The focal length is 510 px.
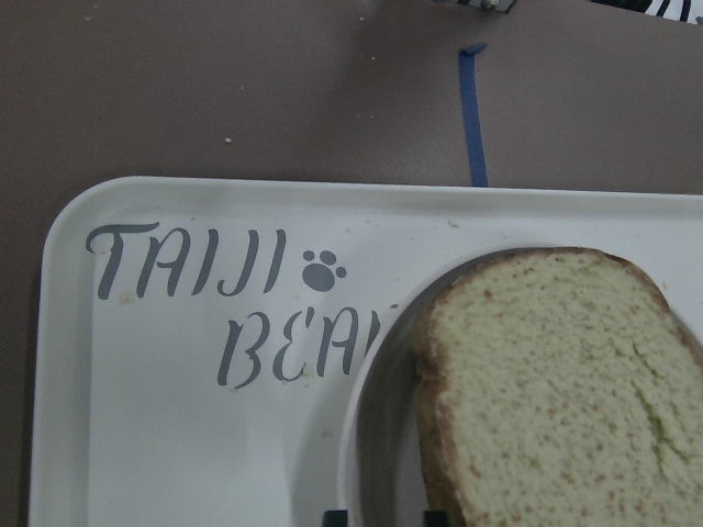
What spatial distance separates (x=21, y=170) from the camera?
0.206 metres

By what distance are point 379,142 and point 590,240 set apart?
0.129m

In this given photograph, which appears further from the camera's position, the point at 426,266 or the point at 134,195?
the point at 426,266

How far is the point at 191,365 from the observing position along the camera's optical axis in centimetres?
20.4

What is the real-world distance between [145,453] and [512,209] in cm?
20.6

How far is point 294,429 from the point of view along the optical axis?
0.208 meters

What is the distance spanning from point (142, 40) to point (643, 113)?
0.973 feet

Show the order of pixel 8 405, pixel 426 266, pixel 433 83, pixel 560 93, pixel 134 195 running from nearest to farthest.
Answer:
pixel 8 405
pixel 134 195
pixel 426 266
pixel 433 83
pixel 560 93

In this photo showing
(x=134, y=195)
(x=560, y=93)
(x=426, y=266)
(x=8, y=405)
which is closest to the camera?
(x=8, y=405)

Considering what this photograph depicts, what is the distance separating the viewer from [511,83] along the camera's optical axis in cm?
29.9

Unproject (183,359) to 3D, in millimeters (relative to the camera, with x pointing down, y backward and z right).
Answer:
(37, -204, -67)

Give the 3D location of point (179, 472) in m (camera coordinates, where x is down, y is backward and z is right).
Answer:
(0.077, -0.192, -0.065)

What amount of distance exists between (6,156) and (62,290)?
0.204 ft

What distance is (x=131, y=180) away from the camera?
0.685 ft

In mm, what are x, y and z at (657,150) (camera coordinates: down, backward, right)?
(-72, -319, 191)

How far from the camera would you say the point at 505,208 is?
26.8 cm

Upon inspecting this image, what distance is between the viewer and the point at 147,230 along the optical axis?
21.3 centimetres

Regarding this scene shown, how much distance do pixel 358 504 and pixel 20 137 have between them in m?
0.202

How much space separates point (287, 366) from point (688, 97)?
32.5cm

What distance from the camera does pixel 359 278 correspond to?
0.235 meters

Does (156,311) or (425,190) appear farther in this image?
(425,190)

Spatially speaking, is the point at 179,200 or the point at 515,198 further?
the point at 515,198

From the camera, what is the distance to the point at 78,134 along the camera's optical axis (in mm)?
217
